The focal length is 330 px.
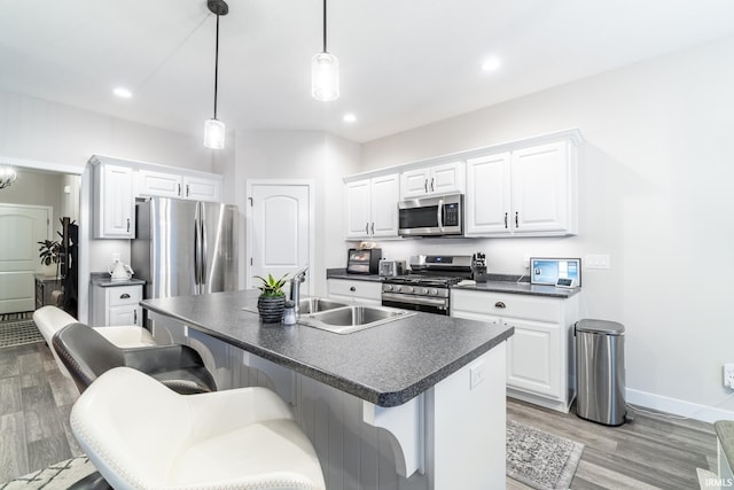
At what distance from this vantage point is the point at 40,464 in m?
1.94

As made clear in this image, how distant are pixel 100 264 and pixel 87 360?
11.5 ft

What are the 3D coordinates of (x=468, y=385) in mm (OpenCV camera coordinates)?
(365, 504, 1187)

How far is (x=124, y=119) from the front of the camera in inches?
160

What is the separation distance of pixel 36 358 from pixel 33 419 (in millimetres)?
1776

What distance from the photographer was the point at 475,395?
1.24 m

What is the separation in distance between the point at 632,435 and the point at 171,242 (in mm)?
4484

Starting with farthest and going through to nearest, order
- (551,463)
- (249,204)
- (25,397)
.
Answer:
(249,204) → (25,397) → (551,463)

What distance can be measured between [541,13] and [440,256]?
7.59 ft

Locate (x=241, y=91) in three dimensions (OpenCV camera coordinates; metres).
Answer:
(-1.27, -1.55, 3.33)

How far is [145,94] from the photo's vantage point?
134 inches

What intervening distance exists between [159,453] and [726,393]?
3.53 metres

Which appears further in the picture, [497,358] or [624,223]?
[624,223]

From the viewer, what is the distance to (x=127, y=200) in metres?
3.87

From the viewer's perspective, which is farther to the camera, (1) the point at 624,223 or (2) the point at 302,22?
(1) the point at 624,223

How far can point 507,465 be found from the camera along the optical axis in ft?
6.31

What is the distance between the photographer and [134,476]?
69 centimetres

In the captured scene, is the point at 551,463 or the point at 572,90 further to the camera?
the point at 572,90

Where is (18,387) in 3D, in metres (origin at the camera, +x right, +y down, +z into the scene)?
(-3.12, 1.28, 2.96)

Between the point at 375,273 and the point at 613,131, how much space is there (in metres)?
2.84

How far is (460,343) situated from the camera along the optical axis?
4.08 ft

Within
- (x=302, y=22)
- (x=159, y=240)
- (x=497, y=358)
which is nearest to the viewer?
(x=497, y=358)

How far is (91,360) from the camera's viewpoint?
47.4 inches
